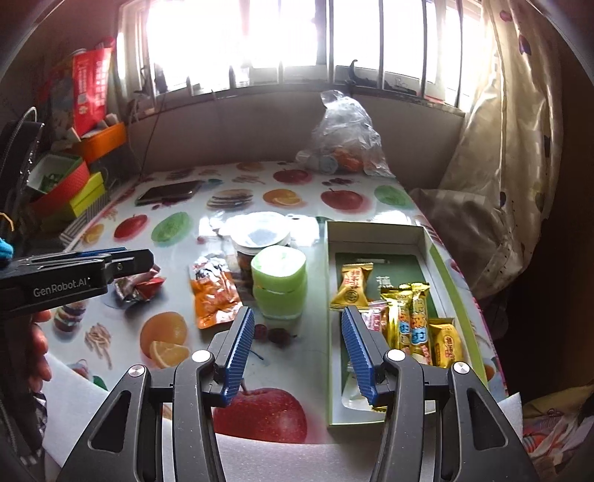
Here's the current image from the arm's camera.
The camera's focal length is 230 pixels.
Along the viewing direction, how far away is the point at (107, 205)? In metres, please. ~0.472 m
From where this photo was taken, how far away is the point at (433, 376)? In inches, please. ~2.6 in
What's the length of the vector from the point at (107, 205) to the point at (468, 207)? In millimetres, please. ~994 mm
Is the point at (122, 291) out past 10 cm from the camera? Yes
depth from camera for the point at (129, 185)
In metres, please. ~0.559 m
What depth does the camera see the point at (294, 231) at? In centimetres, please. ~35.0 cm
